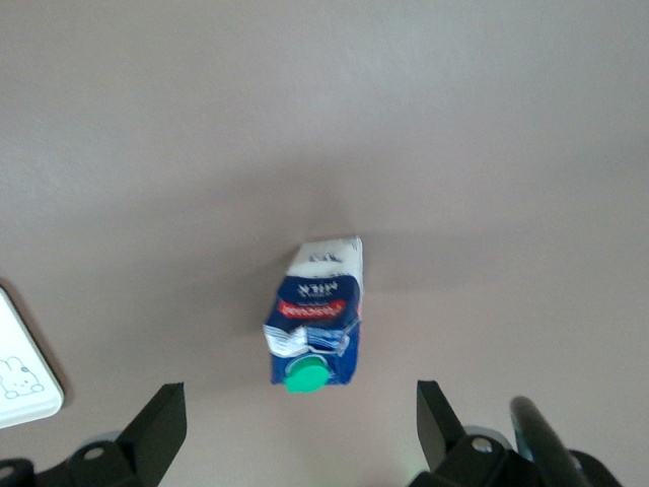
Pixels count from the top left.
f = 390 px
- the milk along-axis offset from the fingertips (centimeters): 16
